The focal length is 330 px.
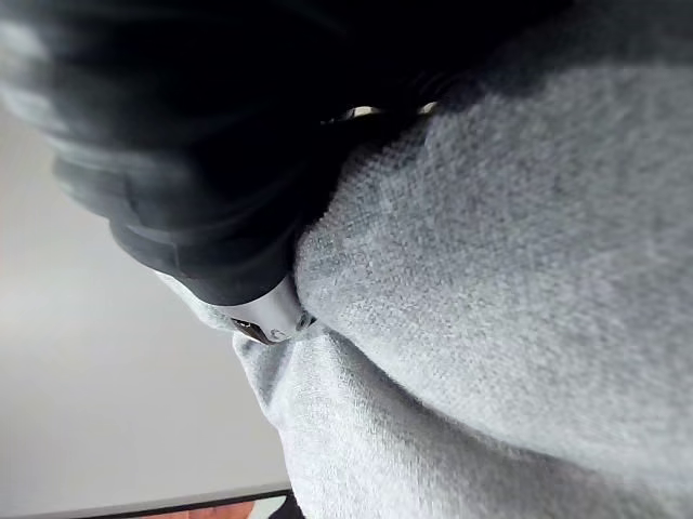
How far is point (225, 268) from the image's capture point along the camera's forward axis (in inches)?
2.77

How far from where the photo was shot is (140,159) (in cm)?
4.7

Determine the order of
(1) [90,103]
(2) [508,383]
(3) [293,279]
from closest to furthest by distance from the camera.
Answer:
(1) [90,103] < (2) [508,383] < (3) [293,279]

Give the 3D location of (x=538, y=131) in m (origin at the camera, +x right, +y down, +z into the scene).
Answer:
(0.030, -0.021, 0.050)

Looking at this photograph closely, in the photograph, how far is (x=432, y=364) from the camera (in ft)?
0.23

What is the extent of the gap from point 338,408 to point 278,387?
0.05 metres

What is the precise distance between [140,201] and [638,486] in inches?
3.77

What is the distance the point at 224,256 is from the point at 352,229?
0.03 meters

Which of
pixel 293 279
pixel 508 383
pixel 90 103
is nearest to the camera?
pixel 90 103

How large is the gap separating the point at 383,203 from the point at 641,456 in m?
0.06

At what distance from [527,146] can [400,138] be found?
2.2cm

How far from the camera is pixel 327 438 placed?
0.10 metres

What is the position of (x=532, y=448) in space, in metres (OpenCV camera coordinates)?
(0.039, 0.035, 0.065)

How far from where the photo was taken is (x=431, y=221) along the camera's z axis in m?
0.06

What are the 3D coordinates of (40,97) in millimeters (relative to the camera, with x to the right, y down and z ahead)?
(-38, -22, 40)

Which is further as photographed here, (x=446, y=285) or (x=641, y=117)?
(x=446, y=285)

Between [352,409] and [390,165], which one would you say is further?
[352,409]

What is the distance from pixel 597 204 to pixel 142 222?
0.07 meters

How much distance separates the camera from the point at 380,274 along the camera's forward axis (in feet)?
0.23

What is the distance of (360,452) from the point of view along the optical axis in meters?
0.09

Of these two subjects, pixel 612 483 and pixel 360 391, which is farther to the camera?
pixel 360 391

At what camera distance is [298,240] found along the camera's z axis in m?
0.07

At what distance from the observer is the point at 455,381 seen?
69mm
